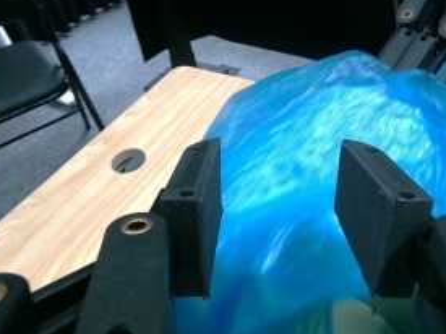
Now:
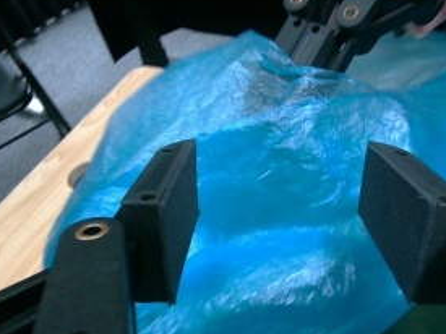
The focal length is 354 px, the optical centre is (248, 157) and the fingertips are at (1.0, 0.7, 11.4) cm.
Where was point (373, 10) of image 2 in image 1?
out of view
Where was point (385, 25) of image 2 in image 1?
out of view
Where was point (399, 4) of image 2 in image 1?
out of view
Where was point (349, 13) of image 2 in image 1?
out of view
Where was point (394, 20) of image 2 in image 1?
out of view
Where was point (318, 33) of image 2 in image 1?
[425, 41]
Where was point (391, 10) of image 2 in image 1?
out of view
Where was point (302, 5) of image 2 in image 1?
[411, 20]
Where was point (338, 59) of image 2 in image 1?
[436, 61]
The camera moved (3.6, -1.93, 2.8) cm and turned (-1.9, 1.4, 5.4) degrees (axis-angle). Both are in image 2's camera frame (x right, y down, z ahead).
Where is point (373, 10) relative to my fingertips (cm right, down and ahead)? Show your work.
Same point in image 1: out of view, so can't triangulate
Estimated depth ≈ 11.9 cm
Right of the camera = (x - centre x) · depth / focal length = (373 - 248) · 11.9 / 354 = 4.2 cm
Down from the camera = (y - centre y) · depth / focal length = (10 - 157) · 11.9 / 354 = -4.9 cm
From the fingertips = (right, down, depth) - fingertips = (4.2, -4.9, 11.9) - (1.0, 0.7, 11.4) = (3.2, -5.6, 0.5) cm
Would the fingertips close on that exact spot? no
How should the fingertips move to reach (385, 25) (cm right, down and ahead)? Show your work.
Same point in image 1: out of view, so can't triangulate
Estimated depth ≈ 12.4 cm
Right of the camera = (x - centre x) · depth / focal length = (385 - 248) · 12.4 / 354 = 4.8 cm
Down from the camera = (y - centre y) · depth / focal length = (25 - 157) · 12.4 / 354 = -4.6 cm
From the fingertips = (right, down, depth) - fingertips = (4.8, -4.6, 12.4) - (1.0, 0.7, 11.4) = (3.8, -5.3, 1.0) cm
Would the fingertips close on that exact spot? no
